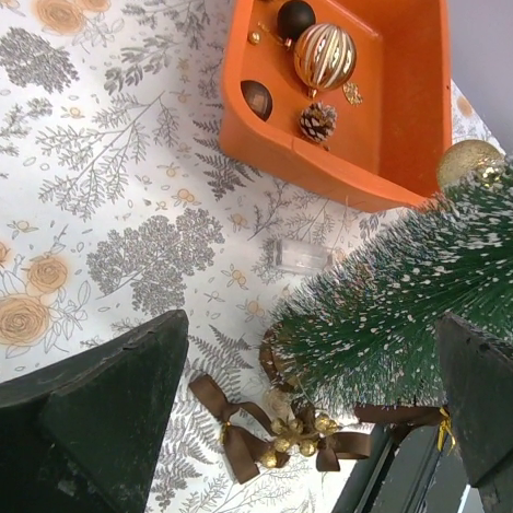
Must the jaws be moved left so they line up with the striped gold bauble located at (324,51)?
no
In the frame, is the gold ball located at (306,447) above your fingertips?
no
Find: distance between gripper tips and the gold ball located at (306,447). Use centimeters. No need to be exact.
26 cm
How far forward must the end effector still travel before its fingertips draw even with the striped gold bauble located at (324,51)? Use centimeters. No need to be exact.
42 cm
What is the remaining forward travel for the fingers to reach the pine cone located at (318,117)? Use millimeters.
365 mm
